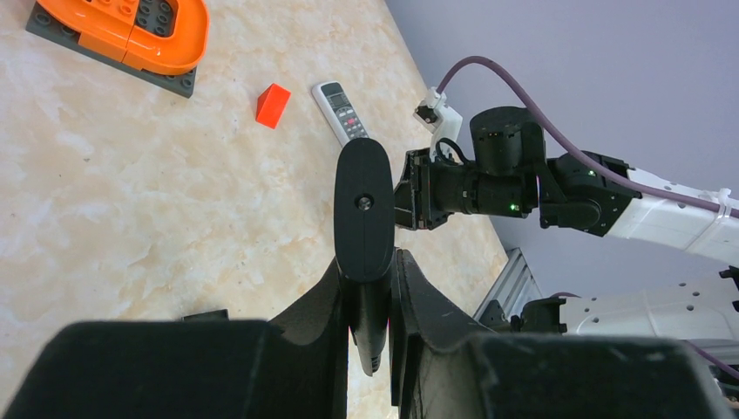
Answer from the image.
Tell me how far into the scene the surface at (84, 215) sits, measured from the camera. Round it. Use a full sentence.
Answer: The surface at (84, 215) sits 0.29 m from the camera.
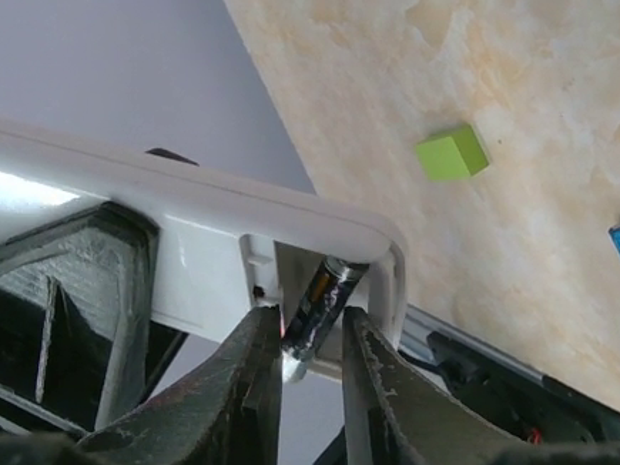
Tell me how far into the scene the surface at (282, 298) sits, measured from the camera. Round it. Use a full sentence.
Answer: The surface at (282, 298) sits 0.15 m from the camera.
